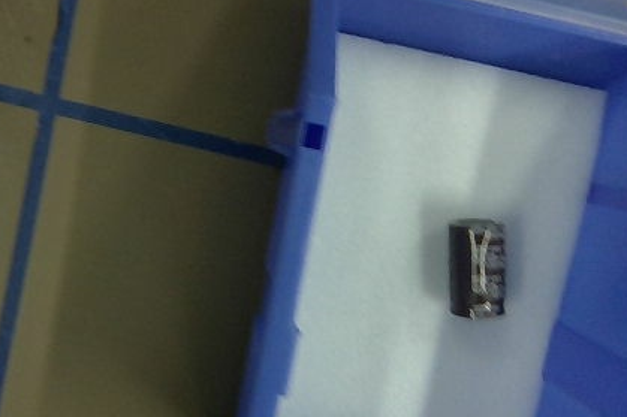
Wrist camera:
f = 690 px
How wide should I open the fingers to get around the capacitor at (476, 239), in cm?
3.2 cm.
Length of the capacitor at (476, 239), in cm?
6.0 cm.
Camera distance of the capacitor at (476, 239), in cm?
40.7 cm.
